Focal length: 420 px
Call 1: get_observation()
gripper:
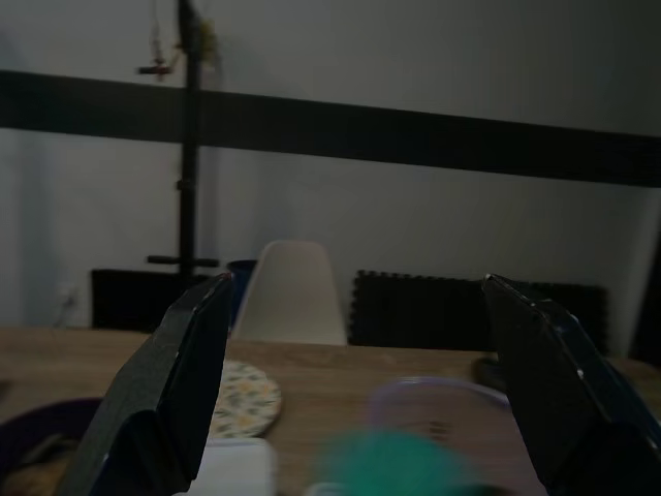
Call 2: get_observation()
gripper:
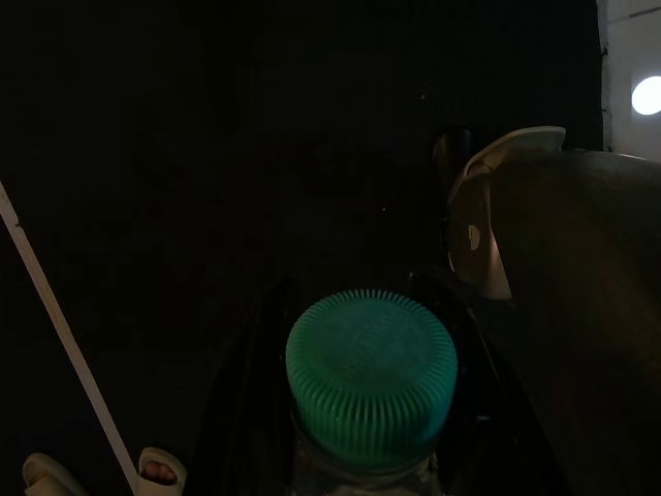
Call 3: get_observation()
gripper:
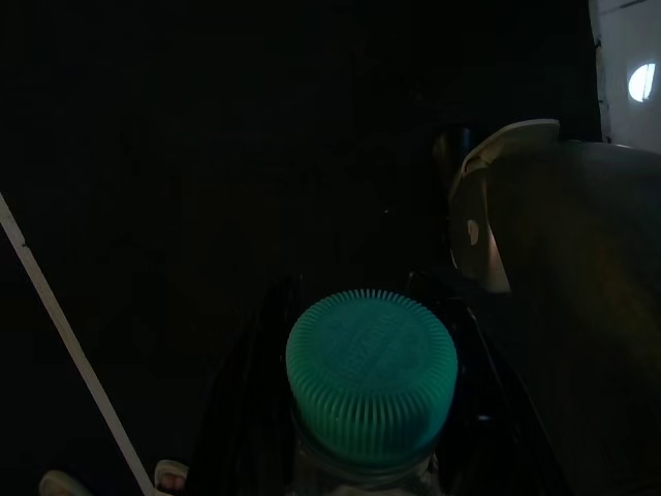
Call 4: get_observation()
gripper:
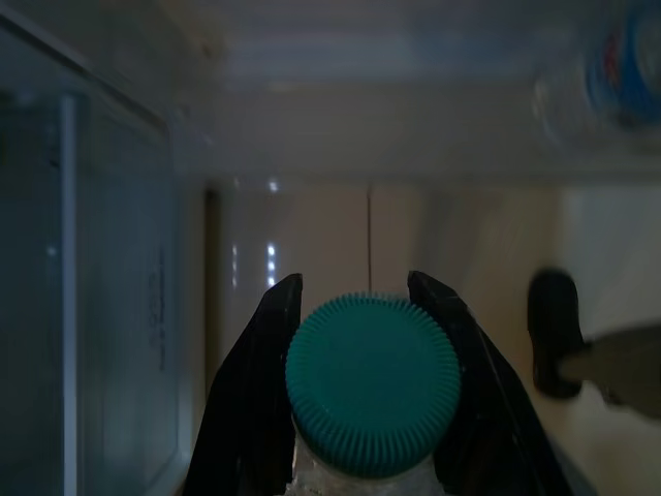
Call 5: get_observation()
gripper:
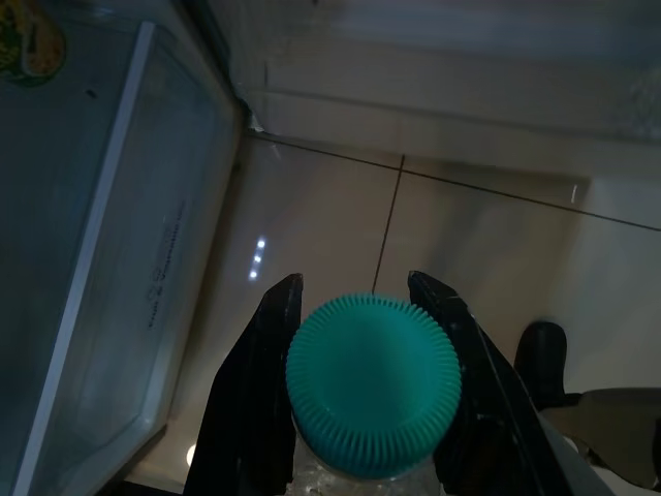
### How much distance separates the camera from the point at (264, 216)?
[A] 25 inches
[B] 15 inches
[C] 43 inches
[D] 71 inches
A

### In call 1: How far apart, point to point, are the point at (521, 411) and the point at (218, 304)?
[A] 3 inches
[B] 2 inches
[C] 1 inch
A

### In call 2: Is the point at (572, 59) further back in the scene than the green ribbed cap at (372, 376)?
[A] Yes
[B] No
A

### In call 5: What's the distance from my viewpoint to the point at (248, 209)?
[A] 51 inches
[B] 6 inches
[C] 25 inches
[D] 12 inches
C

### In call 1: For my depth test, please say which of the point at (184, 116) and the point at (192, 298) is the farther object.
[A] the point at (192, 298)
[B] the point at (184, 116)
B

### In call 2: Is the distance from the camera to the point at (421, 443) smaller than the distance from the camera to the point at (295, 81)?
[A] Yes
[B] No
A

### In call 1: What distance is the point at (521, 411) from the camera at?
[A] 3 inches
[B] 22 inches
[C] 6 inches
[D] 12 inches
A

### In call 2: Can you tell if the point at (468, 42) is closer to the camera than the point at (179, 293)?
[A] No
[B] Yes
B

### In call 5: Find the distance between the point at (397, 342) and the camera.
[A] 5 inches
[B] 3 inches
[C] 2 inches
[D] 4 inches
B

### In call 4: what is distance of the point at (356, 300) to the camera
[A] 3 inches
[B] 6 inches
A

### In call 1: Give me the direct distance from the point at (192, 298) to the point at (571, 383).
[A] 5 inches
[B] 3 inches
B

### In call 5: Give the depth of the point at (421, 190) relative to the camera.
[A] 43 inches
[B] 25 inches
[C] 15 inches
B

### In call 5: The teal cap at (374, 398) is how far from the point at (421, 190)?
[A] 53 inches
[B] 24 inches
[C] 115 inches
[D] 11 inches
B

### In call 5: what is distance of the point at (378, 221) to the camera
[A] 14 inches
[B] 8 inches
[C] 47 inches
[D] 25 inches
D

